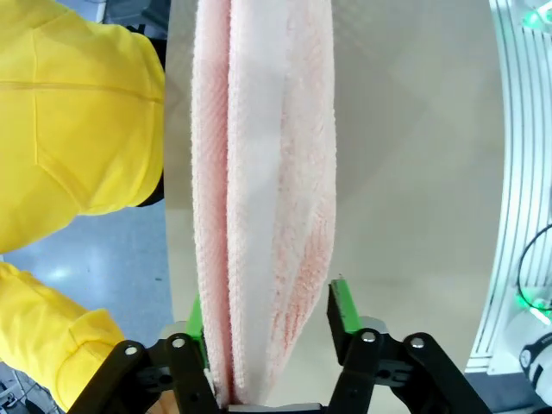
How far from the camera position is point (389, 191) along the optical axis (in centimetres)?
46.4

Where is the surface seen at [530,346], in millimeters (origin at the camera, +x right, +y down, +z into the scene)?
(538, 282, 452)

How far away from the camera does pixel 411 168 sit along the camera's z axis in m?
0.449

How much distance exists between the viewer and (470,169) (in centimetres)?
42.4

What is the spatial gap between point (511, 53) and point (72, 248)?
8.025ft

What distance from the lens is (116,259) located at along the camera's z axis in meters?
1.749

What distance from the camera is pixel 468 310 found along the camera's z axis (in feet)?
1.497

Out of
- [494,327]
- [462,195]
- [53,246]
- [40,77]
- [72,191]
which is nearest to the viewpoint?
[40,77]

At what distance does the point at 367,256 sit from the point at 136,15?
1274 mm

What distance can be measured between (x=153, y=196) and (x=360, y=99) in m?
0.475

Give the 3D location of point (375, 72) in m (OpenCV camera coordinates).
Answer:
(0.157, -0.217, 0.438)

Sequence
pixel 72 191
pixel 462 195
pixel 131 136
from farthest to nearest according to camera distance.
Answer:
1. pixel 131 136
2. pixel 462 195
3. pixel 72 191

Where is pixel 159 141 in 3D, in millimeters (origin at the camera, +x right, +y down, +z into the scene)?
(-222, -134, 561)

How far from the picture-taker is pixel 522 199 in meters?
0.523

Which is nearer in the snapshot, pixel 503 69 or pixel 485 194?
pixel 485 194

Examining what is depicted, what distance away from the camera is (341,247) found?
0.497 meters

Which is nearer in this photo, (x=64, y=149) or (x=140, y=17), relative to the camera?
(x=64, y=149)

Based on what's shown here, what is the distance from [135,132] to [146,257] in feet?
4.414

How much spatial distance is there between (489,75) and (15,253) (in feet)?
10.637

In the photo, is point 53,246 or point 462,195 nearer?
point 462,195

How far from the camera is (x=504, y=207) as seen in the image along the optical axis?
0.538 m

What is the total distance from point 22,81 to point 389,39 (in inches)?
20.84

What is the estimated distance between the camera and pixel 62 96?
330 mm
